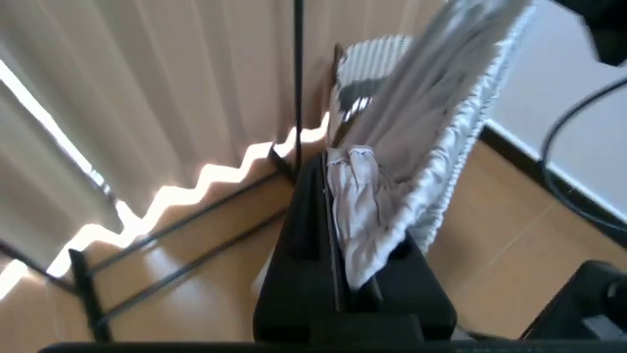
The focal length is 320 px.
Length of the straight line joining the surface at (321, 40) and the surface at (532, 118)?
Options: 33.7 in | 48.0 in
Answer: 33.7 in
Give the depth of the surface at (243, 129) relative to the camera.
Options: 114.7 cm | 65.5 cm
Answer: 114.7 cm
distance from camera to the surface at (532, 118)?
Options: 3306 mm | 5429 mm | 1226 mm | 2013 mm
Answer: 1226 mm
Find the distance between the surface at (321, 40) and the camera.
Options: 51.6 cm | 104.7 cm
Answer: 104.7 cm
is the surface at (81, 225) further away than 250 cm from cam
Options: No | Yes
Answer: No
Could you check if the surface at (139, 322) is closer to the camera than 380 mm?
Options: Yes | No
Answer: No
